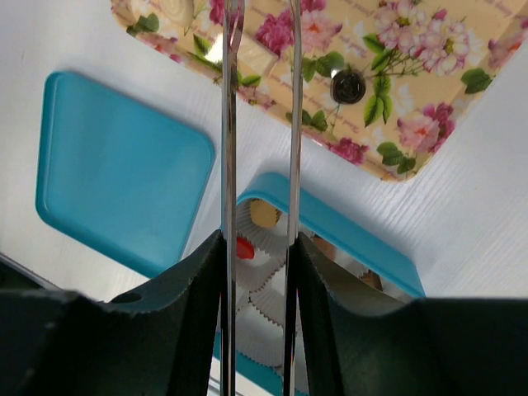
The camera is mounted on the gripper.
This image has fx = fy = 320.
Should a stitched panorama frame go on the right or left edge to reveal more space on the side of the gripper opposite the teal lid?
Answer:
Right.
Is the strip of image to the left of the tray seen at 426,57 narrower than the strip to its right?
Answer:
No.
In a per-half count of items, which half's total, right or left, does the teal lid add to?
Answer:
Left.
